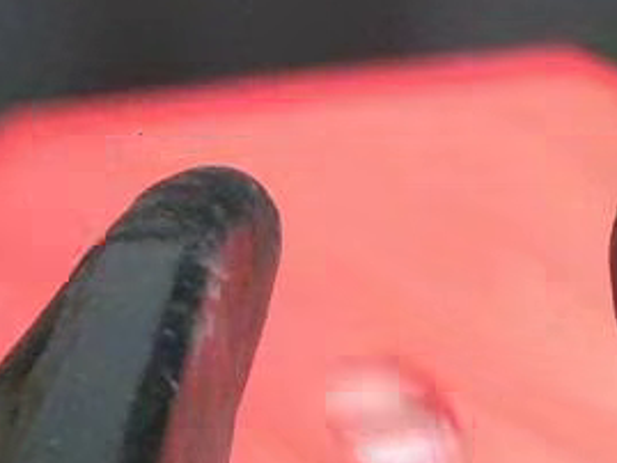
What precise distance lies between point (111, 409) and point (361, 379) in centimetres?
21.2

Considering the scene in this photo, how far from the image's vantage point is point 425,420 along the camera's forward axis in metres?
0.26

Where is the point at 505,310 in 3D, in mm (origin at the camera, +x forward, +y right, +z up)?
(287, 62, -25)

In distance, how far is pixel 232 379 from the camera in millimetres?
82

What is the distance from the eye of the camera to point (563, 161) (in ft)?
1.09

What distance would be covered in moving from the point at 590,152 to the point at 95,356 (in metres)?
0.30

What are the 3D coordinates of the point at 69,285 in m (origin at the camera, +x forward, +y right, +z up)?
(0.072, -0.018, -0.004)

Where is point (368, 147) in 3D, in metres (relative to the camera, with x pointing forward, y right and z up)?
(0.340, 0.022, 0.031)

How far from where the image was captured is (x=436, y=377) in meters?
0.27

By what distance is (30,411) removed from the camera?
0.203 feet

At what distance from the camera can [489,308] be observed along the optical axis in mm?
288

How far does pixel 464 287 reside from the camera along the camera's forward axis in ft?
0.96

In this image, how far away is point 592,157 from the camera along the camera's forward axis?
0.33 metres

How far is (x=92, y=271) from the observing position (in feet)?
0.24
